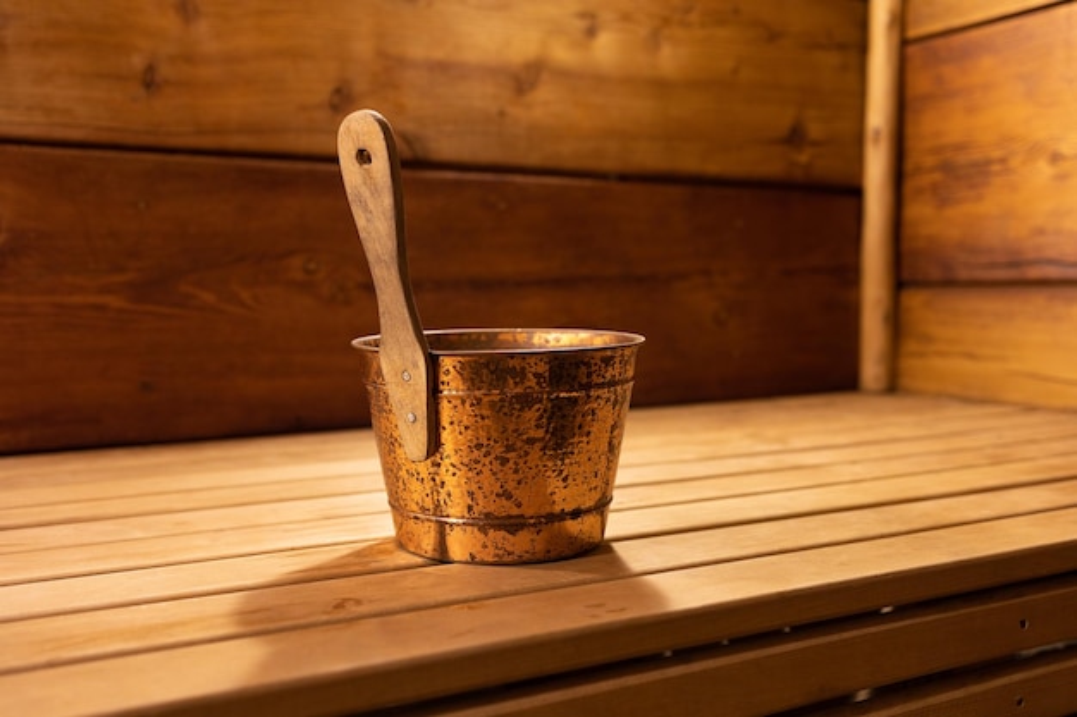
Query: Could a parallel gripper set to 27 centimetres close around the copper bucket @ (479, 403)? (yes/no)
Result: Yes
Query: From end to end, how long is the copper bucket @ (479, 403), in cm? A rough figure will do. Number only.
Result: 34
